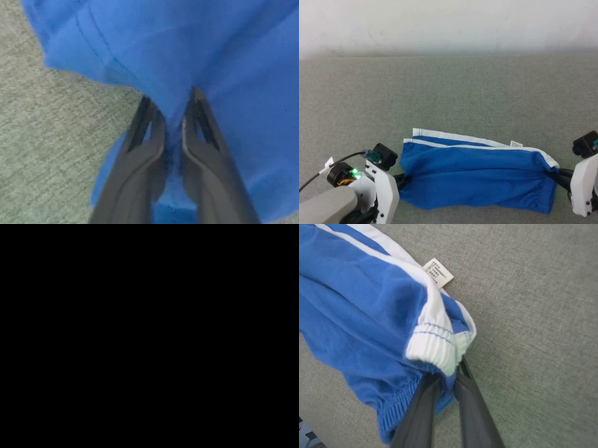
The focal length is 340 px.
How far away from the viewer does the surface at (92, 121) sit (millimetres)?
The depth is 131 mm.

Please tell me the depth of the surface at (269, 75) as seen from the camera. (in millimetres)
Close to 113 mm.

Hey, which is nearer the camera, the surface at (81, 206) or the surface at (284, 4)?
The surface at (284, 4) is in front.

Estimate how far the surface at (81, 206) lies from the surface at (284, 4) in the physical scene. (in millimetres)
I get 100 mm.

